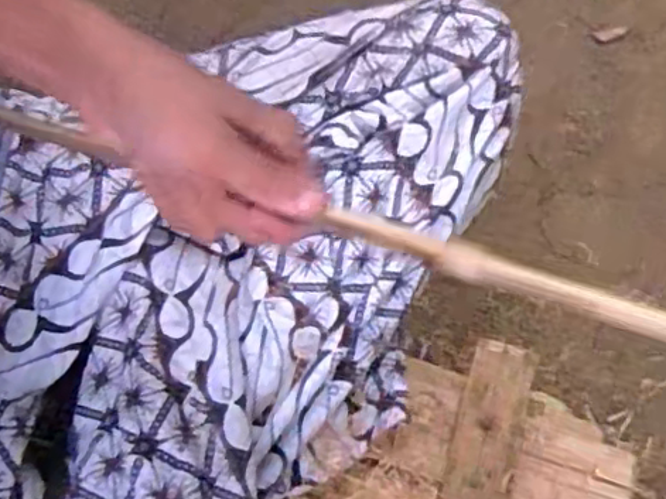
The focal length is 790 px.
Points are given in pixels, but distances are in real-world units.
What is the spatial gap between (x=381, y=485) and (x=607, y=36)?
1002mm

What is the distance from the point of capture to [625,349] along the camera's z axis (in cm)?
110.5

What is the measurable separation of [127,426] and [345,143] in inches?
8.94

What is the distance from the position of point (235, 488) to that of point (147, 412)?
2.77 inches

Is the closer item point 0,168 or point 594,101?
point 0,168

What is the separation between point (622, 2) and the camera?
1.319 metres

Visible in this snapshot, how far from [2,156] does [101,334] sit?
12.7 cm

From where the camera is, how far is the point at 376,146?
0.535 metres

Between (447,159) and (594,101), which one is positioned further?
(594,101)

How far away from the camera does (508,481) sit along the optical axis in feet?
1.776

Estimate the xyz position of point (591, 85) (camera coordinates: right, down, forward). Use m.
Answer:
(0.423, -0.268, 1.277)

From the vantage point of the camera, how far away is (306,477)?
0.552 meters

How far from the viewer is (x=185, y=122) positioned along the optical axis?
327 mm

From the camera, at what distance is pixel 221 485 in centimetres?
48.0

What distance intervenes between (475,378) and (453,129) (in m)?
0.179

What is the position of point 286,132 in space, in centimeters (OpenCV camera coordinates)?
(-2.0, -5.2, 34.9)

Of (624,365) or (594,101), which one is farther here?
(594,101)

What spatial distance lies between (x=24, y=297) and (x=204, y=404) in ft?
0.429

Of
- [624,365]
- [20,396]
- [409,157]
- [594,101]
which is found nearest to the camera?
[20,396]

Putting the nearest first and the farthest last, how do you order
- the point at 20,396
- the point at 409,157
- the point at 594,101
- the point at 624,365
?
the point at 20,396
the point at 409,157
the point at 624,365
the point at 594,101

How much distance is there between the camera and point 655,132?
124.8 cm

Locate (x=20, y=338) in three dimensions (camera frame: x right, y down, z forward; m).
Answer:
(-0.192, 0.055, 0.498)

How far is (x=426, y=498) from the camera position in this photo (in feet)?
1.798
